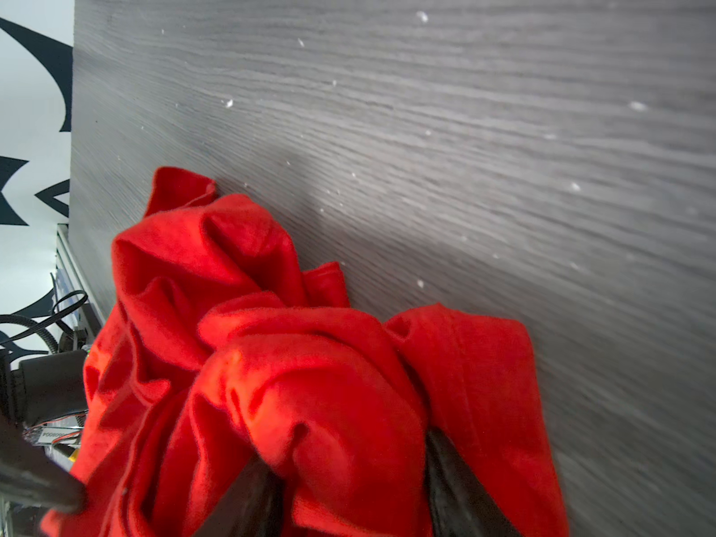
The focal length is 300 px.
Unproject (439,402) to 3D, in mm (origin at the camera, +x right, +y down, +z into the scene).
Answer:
(22, 34, 81)

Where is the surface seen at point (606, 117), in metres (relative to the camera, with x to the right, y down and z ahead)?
(0.059, -0.034, 0.072)

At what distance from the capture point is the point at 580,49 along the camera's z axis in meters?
0.074

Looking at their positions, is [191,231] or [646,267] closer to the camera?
[646,267]

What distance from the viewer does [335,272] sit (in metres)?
0.122

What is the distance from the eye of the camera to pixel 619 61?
70 mm

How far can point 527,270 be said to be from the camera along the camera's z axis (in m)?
0.083

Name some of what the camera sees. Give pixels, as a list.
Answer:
- red cloth [272, 372]

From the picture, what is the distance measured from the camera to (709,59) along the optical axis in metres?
0.062

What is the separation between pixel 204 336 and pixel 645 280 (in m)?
0.122

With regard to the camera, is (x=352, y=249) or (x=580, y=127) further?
(x=352, y=249)

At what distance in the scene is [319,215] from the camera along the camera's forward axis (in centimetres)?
12.9

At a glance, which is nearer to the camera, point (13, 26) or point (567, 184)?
point (567, 184)

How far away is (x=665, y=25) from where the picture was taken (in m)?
0.065

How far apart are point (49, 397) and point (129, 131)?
0.858 feet

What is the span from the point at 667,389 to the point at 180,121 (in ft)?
0.869

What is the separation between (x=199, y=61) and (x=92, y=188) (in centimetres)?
29.0

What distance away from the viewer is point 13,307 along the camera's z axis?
0.522 meters
